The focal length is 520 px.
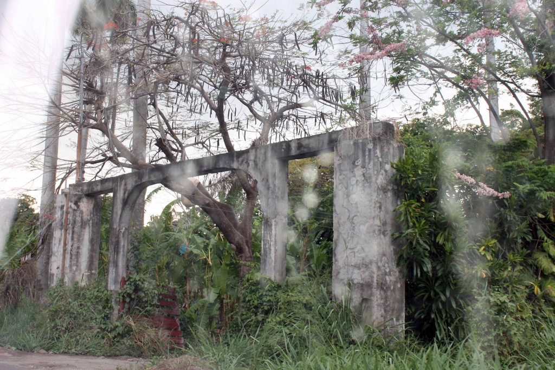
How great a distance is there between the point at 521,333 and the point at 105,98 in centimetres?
866

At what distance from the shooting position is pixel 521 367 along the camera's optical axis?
541cm

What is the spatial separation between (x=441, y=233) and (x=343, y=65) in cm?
508

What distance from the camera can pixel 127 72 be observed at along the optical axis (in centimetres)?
979

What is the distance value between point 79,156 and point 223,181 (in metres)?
3.12

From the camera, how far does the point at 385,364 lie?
4.98 metres

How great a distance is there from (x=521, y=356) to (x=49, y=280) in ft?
31.4

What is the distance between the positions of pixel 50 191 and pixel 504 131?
10402 millimetres

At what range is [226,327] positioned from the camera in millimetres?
8102

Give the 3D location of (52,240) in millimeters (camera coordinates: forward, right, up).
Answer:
(11797, -5065, -1255)

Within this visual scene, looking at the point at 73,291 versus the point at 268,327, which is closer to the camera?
the point at 268,327

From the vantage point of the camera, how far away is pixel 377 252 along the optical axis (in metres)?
6.09

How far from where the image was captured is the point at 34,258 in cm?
1325

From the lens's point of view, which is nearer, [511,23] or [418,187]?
[418,187]

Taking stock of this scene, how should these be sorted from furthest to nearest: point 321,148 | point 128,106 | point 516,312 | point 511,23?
point 128,106 > point 511,23 > point 321,148 > point 516,312

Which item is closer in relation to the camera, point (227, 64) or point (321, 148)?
point (321, 148)

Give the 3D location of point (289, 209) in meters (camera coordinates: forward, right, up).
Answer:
(10.58, 0.25, -0.50)

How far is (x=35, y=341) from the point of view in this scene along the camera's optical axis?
911 centimetres

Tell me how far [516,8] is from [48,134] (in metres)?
10.0

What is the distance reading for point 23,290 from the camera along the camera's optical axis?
12164 mm

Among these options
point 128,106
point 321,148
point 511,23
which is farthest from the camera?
point 128,106

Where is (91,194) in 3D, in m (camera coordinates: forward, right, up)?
(11.28, -3.99, -0.20)

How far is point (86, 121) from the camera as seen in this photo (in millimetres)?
10453
